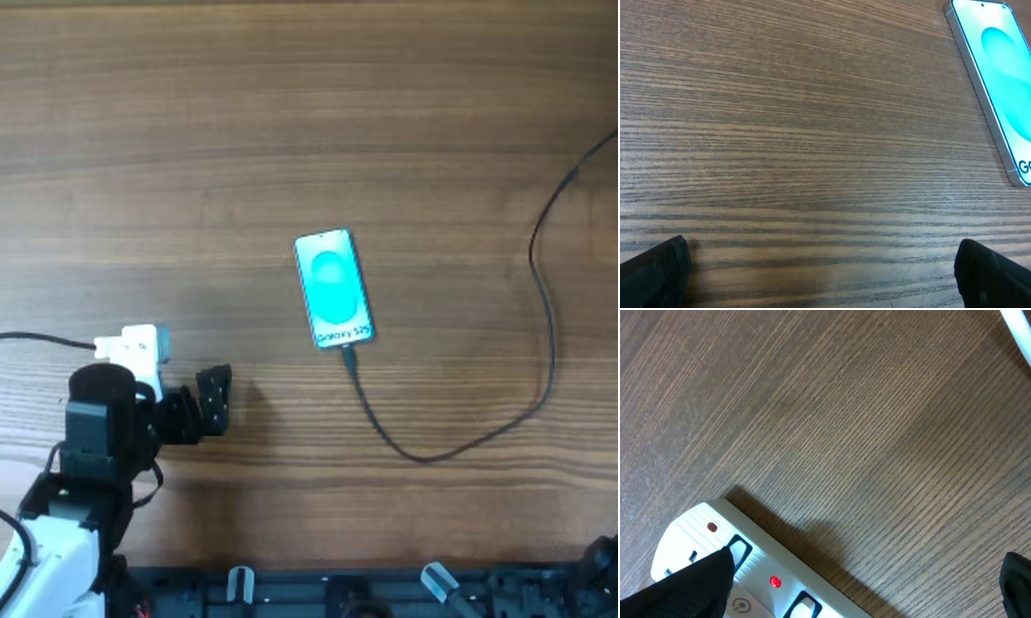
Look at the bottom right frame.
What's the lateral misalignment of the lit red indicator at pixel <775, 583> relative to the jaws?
5.3 centimeters to the left.
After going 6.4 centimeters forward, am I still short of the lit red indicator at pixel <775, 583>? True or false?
False.
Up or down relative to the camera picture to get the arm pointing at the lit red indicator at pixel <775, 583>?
Down.
